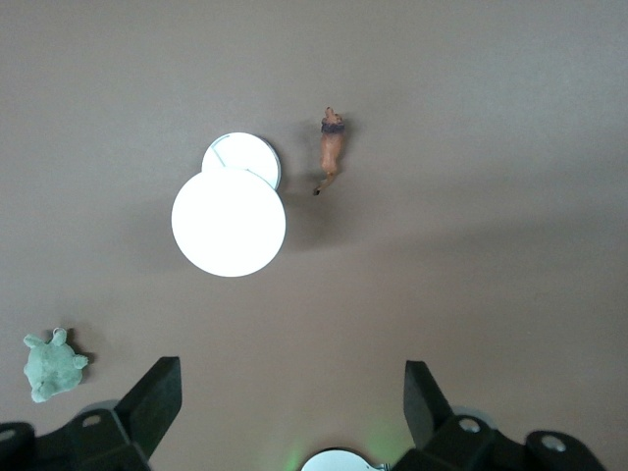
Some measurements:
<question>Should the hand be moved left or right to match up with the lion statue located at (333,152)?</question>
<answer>right</answer>
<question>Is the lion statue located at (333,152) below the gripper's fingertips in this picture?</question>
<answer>no</answer>
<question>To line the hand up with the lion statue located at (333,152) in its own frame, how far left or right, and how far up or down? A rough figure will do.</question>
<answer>1in to the right, 6in up</answer>
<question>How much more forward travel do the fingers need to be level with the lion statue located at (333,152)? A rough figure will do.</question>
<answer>16in</answer>
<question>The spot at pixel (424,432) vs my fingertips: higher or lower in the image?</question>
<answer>lower</answer>
